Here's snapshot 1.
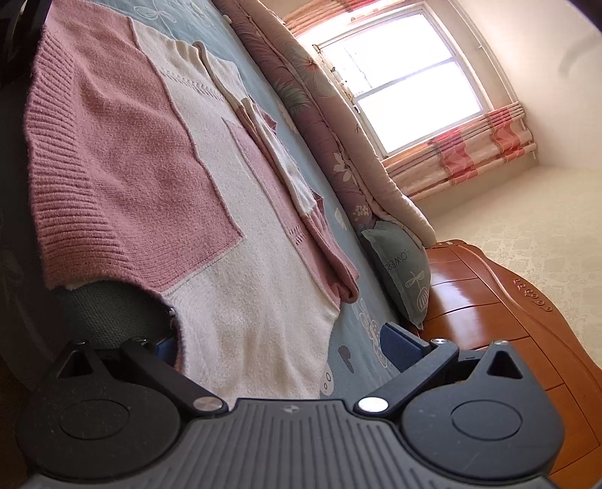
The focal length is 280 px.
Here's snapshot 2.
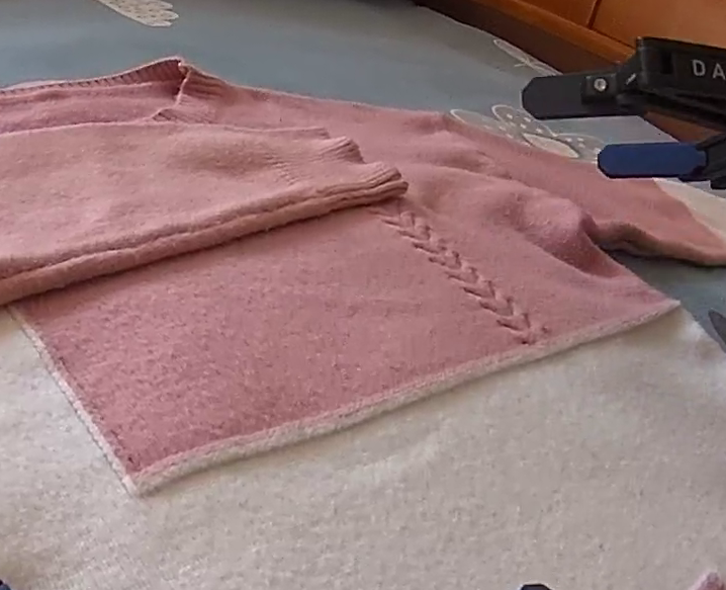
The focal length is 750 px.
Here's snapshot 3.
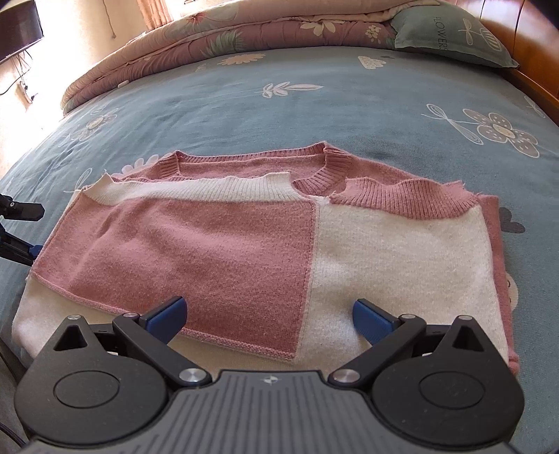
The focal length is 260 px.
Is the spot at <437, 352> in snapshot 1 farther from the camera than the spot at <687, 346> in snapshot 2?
No.
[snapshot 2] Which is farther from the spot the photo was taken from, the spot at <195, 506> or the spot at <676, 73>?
spot at <676, 73>
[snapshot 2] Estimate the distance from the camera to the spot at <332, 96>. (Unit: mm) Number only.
507
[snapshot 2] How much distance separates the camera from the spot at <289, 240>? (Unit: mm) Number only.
296
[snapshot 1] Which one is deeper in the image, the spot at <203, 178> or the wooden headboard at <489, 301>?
wooden headboard at <489, 301>
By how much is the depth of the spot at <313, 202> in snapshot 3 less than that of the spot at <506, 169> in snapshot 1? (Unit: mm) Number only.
1962
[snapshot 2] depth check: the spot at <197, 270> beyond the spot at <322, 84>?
No.
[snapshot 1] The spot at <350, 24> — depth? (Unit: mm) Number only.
2013
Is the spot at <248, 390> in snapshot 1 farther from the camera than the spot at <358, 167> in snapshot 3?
No.
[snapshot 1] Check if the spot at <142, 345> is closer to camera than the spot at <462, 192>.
Yes.
